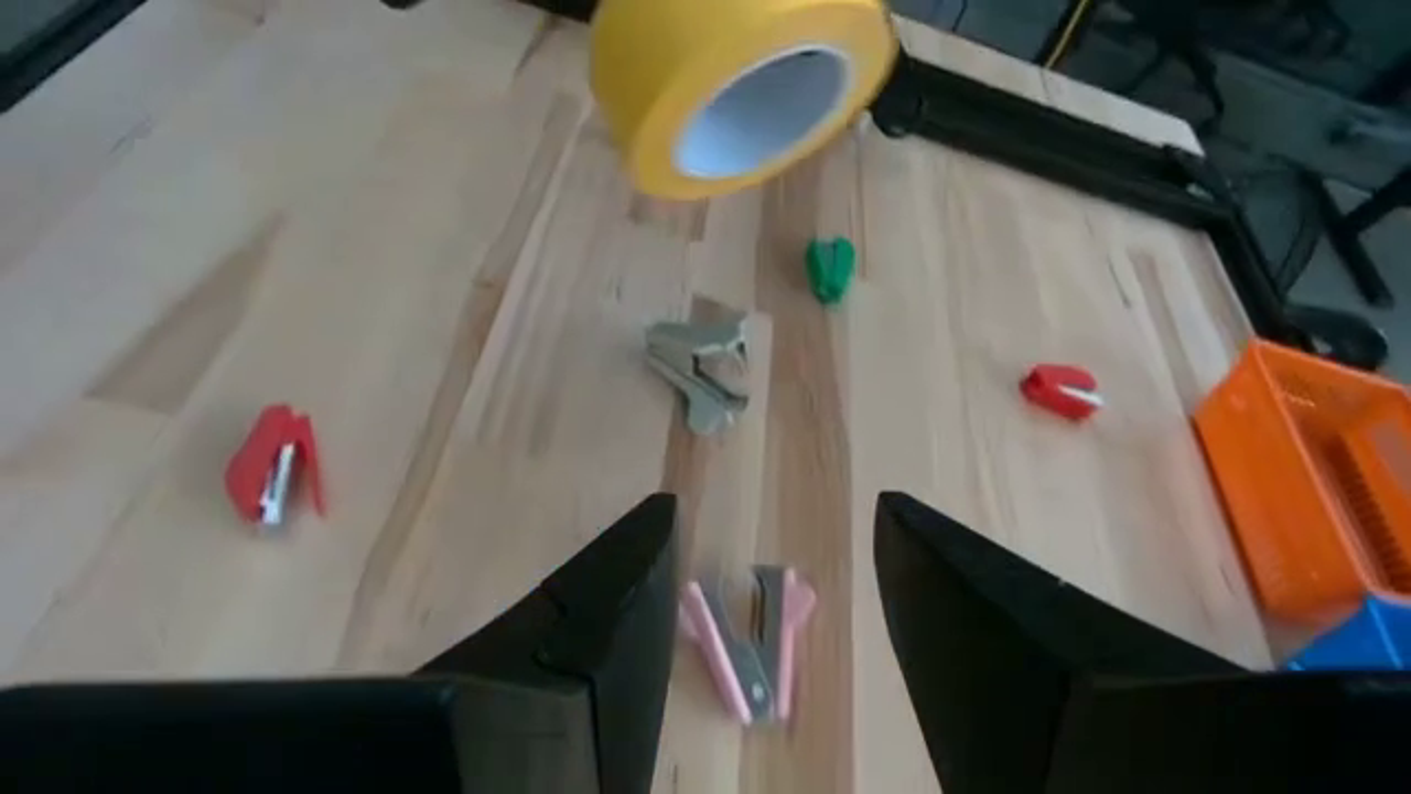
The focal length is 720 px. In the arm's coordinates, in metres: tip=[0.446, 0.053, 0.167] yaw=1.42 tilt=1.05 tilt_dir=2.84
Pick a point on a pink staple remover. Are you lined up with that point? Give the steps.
Pink staple remover: at (737, 645)
Where the gripper would land if lowered straight down: (621, 764)
Error right in the image ≈ 0.037 m
Error up in the image ≈ 0.038 m
Image right, in the arm's axes = (cos(yaw), sin(yaw)) = (cos(1.42), sin(1.42)) = (0.150, 0.989)
Image up, in the arm's axes = (-sin(yaw), cos(yaw)) = (-0.989, 0.150)
Move = error right · image right + error up · image up = 0.037 · (0.150, 0.989) + 0.038 · (-0.989, 0.150) = (-0.032, 0.042) m
Goal = tip + move = (0.446, 0.053) + (-0.032, 0.042) = (0.414, 0.095) m
Distance to move = √((-0.032)² + 0.042²) = 0.053 m
Lined up (within 0.02 m)? 0.053 ≥ 0.02, so no
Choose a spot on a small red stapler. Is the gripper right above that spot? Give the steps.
Small red stapler: at (278, 462)
Where the gripper would land if lowered straight down: (621, 764)
Error right in the image ≈ -0.133 m
Error up in the image ≈ 0.085 m
Image right, in the arm's axes = (cos(yaw), sin(yaw)) = (cos(1.42), sin(1.42)) = (0.150, 0.989)
Image up, in the arm's axes = (-sin(yaw), cos(yaw)) = (-0.989, 0.150)
Move = error right · image right + error up · image up = -0.133 · (0.150, 0.989) + 0.085 · (-0.989, 0.150) = (-0.104, -0.119) m
Goal = tip + move = (0.446, 0.053) + (-0.104, -0.119) = (0.342, -0.066) m
Distance to move = √((-0.104)² + (-0.119)²) = 0.158 m
Lined up (within 0.02 m)? 0.158 ≥ 0.02, so no
